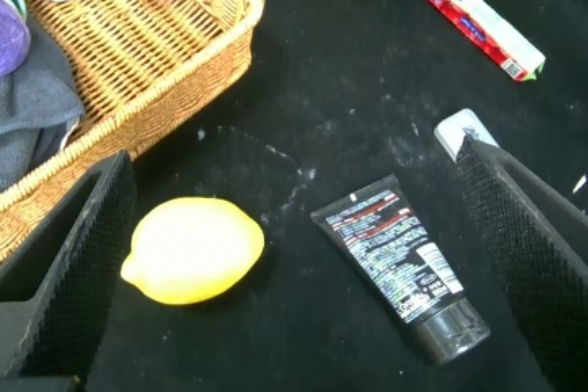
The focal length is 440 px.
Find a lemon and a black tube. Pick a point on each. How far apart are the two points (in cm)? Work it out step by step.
Lemon: at (197, 236), depth ~ 26.0 cm
Black tube: at (371, 224), depth ~ 31.7 cm
Difference across the image ~ 11.8 cm
Depth difference = 31.7 - 26.0 = 5.7 cm
Distance = sqrt(difference across the image**2 + depth difference**2) = sqrt(11.8**2 + 5.7**2) = 13.1 cm
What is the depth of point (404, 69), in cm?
38.7
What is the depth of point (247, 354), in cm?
29.1
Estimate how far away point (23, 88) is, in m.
0.28
